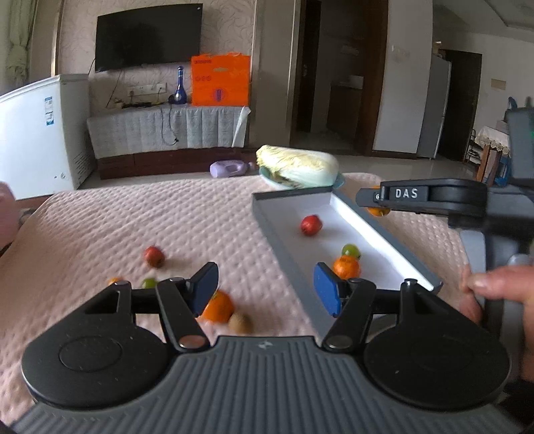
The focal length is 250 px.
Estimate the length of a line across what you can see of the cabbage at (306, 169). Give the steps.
Physical span ≈ 20.3 cm
Endpoints: (257, 163), (338, 173)
Span in the image = √((338 - 257)² + (173 - 163)²) = 82 px
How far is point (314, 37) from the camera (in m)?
2.871
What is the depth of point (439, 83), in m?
2.377
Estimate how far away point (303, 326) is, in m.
0.261
